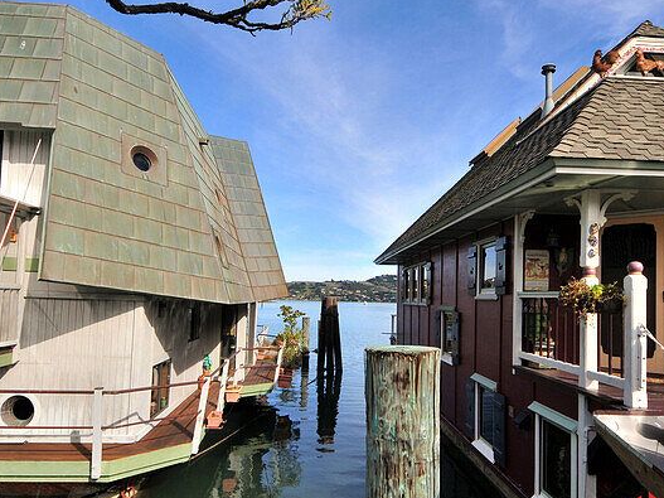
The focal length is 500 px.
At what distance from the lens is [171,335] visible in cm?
1130

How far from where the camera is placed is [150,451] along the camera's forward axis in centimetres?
847

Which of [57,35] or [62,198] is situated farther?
[57,35]

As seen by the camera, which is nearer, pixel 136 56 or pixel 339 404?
pixel 136 56

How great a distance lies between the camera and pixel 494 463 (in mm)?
9739

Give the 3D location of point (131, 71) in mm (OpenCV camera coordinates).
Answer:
(-4894, -4282, 12475)

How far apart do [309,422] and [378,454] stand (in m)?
15.8

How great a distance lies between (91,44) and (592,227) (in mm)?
11303

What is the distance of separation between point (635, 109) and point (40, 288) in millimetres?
10552

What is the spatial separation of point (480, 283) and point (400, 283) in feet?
34.8

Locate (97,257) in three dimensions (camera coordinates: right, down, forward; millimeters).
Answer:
(-4244, 196, 9079)

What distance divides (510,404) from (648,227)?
150 inches

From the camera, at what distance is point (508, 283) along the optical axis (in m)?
9.09

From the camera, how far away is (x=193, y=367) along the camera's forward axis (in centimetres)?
1308

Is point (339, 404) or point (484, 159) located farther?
point (339, 404)

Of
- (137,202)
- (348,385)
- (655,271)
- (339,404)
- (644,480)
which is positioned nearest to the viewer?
(644,480)

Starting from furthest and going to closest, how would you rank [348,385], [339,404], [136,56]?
[348,385] > [339,404] > [136,56]

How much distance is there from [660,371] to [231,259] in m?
10.00

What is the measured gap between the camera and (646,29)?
35.1ft

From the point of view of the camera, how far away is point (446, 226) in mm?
10184

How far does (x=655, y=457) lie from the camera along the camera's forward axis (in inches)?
189

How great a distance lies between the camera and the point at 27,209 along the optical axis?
9.61 m

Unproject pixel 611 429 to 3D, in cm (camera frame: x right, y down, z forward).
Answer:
(313, 204, 559)
